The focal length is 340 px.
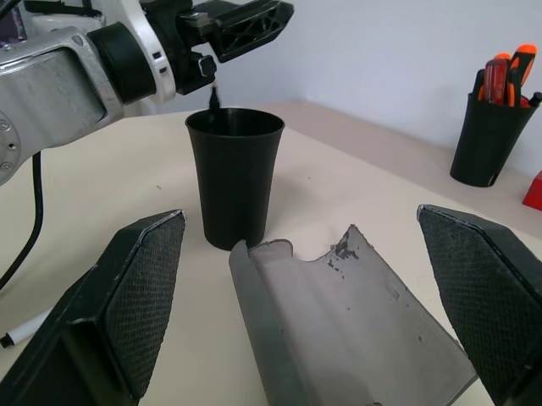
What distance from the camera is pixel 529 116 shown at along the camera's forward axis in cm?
41.0

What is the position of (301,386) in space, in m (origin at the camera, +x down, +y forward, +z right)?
(0.091, 0.164, 0.017)

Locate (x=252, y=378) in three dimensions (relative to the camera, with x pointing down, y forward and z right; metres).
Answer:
(0.106, 0.199, -0.009)

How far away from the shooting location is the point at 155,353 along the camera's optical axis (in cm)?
7.6

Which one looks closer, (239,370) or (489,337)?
(489,337)

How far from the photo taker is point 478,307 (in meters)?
0.072

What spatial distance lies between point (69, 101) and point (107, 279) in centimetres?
15.4

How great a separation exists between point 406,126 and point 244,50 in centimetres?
49.9

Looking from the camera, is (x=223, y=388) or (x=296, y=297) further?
(x=296, y=297)

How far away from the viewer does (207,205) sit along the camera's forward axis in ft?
0.928

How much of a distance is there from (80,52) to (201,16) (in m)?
0.071

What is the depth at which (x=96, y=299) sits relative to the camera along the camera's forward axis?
0.058 m

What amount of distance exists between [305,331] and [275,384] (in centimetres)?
5.3

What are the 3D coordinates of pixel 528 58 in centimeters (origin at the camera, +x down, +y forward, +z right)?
(-17.6, 40.3, 31.6)

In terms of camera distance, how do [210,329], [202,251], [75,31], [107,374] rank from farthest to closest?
[202,251] > [210,329] > [75,31] > [107,374]

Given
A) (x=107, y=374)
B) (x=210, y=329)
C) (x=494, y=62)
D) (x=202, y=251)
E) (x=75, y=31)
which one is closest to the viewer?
(x=107, y=374)

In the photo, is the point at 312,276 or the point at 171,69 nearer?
the point at 171,69

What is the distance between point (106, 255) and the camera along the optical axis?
2.69 inches

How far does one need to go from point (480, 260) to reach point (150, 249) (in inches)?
2.87

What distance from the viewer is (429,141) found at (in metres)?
0.602

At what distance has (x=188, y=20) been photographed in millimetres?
193

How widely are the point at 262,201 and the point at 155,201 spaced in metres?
0.142

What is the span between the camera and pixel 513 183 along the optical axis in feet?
1.553
